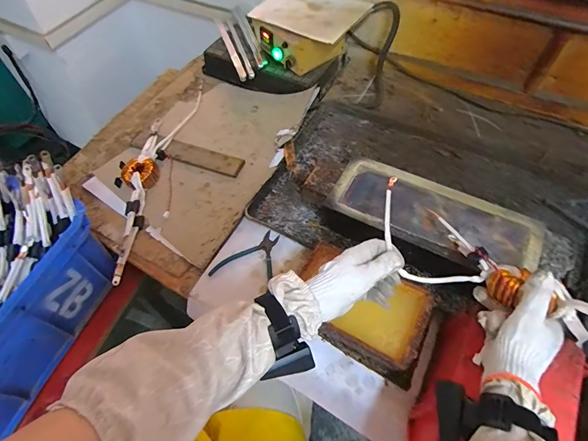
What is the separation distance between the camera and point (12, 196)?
0.604m

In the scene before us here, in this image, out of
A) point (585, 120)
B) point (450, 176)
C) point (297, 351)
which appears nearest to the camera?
point (297, 351)

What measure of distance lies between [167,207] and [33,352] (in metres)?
0.364

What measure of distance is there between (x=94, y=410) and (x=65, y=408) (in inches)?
1.05

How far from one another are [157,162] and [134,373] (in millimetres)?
628

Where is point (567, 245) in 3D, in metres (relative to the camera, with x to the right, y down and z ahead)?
(0.434, 0.041, 0.594)

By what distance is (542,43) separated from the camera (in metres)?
0.818

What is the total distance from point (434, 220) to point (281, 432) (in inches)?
16.65

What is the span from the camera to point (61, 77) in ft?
4.637

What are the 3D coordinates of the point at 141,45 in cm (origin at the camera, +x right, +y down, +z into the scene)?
(-65.1, -74.2, 145.7)

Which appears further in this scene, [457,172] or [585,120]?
[585,120]

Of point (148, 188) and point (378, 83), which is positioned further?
point (378, 83)

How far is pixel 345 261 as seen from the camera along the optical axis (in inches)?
17.24

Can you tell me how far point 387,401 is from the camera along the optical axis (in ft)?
1.794

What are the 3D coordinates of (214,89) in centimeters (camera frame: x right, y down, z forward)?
(-22.9, -37.3, 99.5)

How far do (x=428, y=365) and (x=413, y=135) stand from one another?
512 mm

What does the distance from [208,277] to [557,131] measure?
0.836 meters

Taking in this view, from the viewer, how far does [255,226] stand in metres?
0.713

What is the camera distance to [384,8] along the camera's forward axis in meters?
0.911

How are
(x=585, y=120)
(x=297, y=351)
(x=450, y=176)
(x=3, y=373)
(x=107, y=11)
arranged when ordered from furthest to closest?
(x=107, y=11), (x=585, y=120), (x=450, y=176), (x=3, y=373), (x=297, y=351)

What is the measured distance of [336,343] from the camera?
22.69 inches

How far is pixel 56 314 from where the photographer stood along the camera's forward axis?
24.32 inches

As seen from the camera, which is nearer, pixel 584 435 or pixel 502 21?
pixel 584 435
